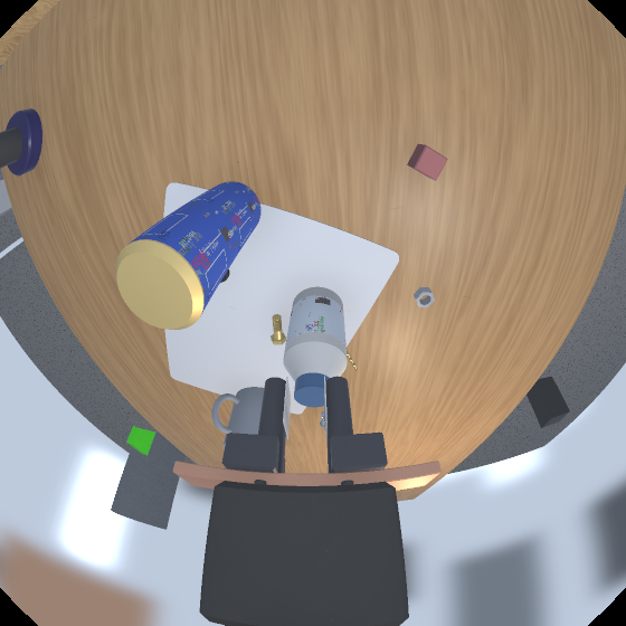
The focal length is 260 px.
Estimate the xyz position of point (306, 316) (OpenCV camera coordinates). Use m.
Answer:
(-0.005, 0.003, 0.226)

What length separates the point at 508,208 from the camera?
0.624 feet

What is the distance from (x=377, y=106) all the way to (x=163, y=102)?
181mm

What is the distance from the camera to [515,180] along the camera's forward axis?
6.73 inches

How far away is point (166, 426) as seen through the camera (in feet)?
1.759

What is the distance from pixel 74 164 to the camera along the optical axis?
166mm

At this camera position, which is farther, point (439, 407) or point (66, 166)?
point (439, 407)

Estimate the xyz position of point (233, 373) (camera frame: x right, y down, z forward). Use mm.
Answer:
(-118, 90, 362)

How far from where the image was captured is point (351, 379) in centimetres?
35.8

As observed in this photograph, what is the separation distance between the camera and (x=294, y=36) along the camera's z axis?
115 millimetres

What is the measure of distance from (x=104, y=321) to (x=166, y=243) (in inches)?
13.53

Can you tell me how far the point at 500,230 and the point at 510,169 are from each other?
6.5cm

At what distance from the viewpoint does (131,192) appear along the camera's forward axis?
19.7 centimetres

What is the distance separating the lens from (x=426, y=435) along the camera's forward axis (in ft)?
1.599

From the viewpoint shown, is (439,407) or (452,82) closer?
(452,82)

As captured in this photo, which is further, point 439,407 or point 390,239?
point 439,407

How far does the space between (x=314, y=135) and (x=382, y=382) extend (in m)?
0.324
